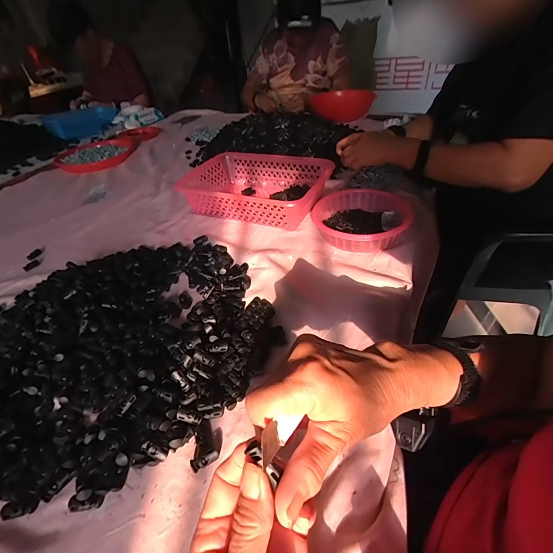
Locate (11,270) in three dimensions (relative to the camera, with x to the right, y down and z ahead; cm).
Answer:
(-49.4, -1.1, 57.9)

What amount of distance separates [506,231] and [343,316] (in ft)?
1.210

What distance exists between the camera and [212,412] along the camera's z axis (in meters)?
0.339

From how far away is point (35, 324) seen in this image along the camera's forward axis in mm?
413

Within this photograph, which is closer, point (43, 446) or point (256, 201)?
point (43, 446)

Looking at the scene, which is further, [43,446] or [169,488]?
[43,446]

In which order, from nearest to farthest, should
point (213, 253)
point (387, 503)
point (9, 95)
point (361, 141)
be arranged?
point (387, 503) → point (213, 253) → point (361, 141) → point (9, 95)

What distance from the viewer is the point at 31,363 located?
397 mm

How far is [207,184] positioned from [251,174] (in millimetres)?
111

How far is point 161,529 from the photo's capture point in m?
0.272

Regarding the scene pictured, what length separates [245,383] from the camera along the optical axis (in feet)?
1.204

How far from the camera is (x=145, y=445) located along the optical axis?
0.305 m

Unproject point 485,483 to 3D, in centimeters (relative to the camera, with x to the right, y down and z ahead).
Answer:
(17.8, 17.6, 26.4)

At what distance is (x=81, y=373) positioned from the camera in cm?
38.2

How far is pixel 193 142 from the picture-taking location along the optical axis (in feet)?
3.470

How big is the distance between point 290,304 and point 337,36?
3.803 feet

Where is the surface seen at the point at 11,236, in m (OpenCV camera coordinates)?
(-0.567, -0.085, 0.665)

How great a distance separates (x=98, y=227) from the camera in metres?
0.685

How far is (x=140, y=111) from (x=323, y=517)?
4.862 ft

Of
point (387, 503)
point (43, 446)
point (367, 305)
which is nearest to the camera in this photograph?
point (387, 503)

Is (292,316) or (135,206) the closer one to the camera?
(292,316)

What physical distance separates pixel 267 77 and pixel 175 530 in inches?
57.71

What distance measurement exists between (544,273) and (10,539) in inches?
35.64
